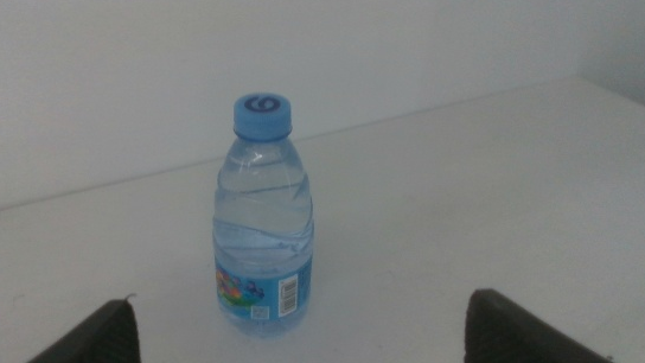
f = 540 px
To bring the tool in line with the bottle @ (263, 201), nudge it left.
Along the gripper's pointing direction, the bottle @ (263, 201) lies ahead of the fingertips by 18.9 cm.
